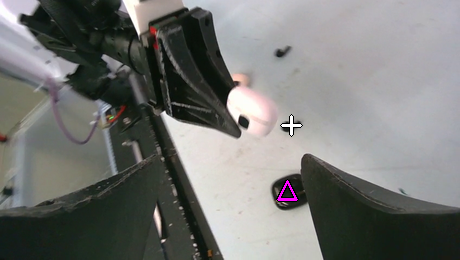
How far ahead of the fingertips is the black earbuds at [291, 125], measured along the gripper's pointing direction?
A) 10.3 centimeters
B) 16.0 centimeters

B) 16.0 centimeters

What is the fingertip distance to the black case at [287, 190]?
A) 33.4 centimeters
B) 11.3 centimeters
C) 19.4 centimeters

C) 19.4 centimeters

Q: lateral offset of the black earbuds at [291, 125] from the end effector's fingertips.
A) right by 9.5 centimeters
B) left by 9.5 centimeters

A) right by 9.5 centimeters

